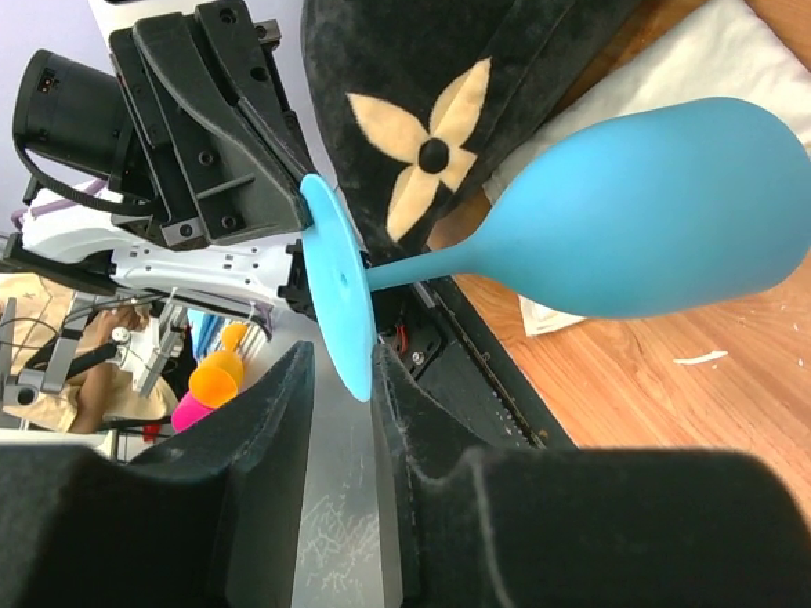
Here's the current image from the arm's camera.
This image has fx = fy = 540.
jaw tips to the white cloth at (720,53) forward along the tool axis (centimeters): 29.8
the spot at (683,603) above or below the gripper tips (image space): below
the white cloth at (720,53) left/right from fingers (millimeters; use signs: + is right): 265
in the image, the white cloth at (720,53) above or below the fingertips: above
